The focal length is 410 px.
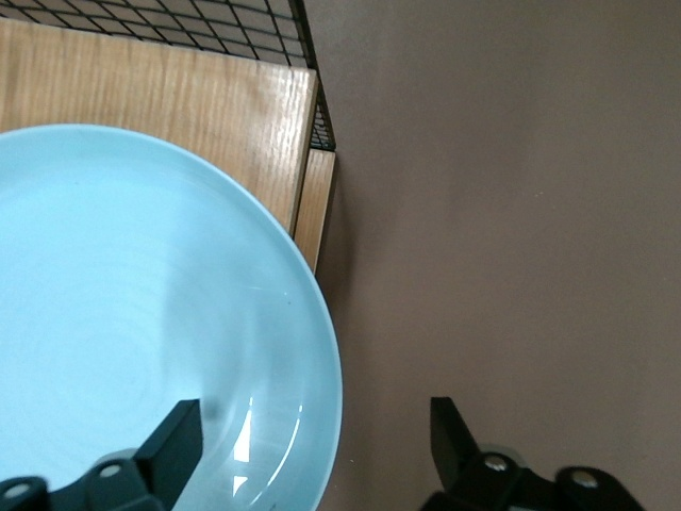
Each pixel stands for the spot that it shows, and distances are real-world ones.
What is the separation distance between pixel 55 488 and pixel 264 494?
78 mm

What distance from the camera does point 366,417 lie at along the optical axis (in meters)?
0.326

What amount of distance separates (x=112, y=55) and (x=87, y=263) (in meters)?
0.079

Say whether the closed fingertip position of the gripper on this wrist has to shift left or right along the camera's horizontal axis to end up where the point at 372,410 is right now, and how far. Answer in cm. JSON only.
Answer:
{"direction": "right", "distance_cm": 3.4}

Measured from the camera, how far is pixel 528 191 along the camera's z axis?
1.026 feet

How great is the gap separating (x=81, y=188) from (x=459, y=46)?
27.8 cm

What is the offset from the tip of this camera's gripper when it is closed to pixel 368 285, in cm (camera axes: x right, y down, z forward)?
(3.1, -3.8, 15.6)

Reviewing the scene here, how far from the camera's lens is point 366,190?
316 millimetres

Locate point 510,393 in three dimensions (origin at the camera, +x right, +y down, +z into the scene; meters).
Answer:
(0.131, 0.107, 0.322)

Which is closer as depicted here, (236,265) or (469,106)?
(236,265)

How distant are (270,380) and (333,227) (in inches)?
7.08

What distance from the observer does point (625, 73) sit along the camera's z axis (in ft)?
1.005

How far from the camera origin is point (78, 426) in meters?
0.156

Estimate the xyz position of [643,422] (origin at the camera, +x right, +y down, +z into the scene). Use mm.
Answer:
(235, 129, 320)

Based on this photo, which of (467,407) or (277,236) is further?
(467,407)

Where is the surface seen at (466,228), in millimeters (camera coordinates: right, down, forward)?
(95, -22, 316)

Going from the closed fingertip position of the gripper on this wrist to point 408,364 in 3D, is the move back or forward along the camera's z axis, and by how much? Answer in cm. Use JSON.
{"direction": "forward", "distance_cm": 15.9}

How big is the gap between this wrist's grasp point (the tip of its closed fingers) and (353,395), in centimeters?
17.0

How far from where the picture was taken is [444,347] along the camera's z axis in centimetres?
32.1

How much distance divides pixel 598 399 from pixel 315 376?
28.1 cm

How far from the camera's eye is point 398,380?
324mm

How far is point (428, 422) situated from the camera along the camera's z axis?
1.065 feet

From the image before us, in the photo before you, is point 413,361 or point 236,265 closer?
point 236,265

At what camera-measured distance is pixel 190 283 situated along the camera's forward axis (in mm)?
152

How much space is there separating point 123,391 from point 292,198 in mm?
97
